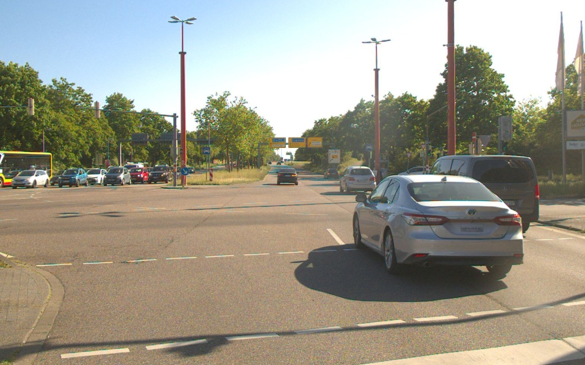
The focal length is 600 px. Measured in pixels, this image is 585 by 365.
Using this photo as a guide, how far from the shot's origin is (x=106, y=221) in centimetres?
1671

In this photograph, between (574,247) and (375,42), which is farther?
(375,42)

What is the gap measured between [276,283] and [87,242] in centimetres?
571

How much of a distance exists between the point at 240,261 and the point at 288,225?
6.11 m

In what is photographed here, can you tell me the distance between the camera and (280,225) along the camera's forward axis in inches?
638

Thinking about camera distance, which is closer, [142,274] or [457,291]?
[457,291]

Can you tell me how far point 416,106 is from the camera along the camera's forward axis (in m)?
73.0

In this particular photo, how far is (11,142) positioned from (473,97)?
171 ft

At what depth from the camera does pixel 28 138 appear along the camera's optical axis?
71.4m

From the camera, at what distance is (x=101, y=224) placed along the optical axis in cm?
1625

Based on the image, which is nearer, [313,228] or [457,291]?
[457,291]

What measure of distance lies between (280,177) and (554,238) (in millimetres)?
38123

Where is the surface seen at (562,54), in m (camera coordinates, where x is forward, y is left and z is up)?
(35.45, -15.79, 7.13)

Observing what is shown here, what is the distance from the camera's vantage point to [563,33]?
35425mm

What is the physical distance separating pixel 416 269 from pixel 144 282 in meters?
3.84

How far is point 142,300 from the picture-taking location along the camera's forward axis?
729 cm

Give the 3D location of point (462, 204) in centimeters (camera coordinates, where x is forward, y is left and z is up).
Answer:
(821, -230, -28)

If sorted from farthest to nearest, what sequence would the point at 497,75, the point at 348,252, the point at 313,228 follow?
the point at 497,75, the point at 313,228, the point at 348,252

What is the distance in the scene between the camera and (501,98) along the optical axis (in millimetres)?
67920

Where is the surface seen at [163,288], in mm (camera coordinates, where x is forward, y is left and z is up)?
(7857, 1693, -1321)

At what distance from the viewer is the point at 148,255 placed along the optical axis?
422 inches

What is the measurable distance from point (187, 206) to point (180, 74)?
2654cm

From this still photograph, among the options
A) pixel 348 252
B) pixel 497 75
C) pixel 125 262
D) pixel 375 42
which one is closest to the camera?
pixel 125 262
